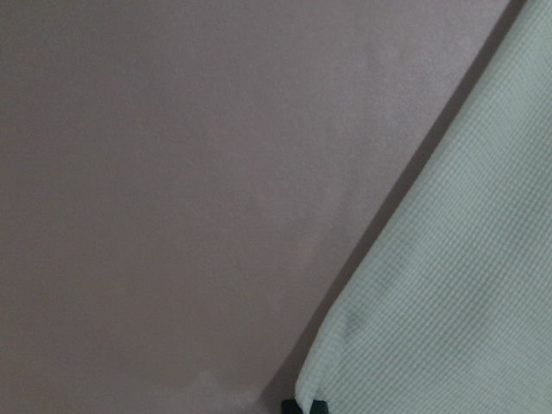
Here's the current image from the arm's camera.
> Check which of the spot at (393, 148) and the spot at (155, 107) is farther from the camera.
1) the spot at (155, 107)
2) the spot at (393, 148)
2)
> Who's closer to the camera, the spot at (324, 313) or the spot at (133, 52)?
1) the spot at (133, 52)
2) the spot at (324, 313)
1)
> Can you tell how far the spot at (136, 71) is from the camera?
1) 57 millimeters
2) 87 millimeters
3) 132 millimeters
3)
